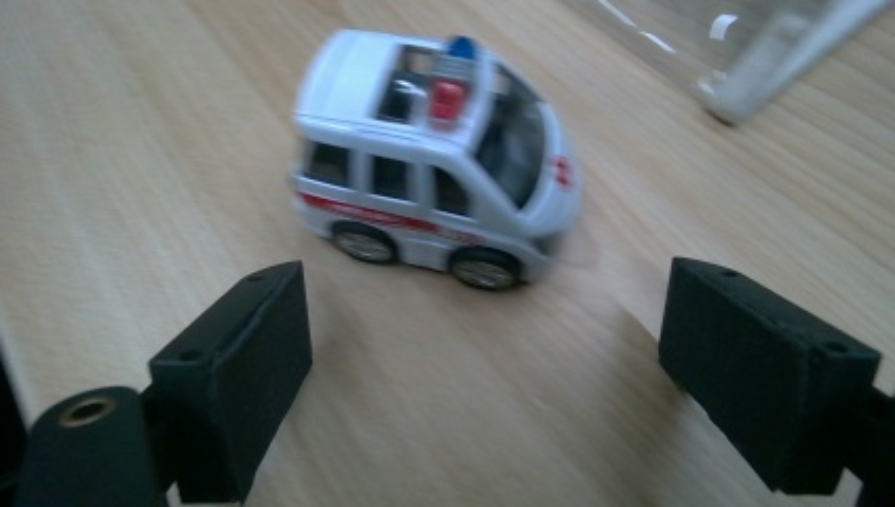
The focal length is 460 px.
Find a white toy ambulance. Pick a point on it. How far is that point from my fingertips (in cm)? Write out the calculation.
Where the fingertips would meet: at (483, 280), depth ≈ 11.2 cm
White toy ambulance: at (433, 159), depth ≈ 8.3 cm
Forward = object depth − fingertip depth = 8.3 − 11.2 = -2.9 cm
Right of the fingertips ≈ -1.1 cm
Down from the fingertips ≈ -2.3 cm
Distance = √(forward² + right² + down²) = √((-2.9)² + (-1.1)² + (-2.3)²) = 3.9 cm
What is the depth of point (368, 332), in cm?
10.5
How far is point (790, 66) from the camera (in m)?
0.135
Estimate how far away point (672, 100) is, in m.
0.139
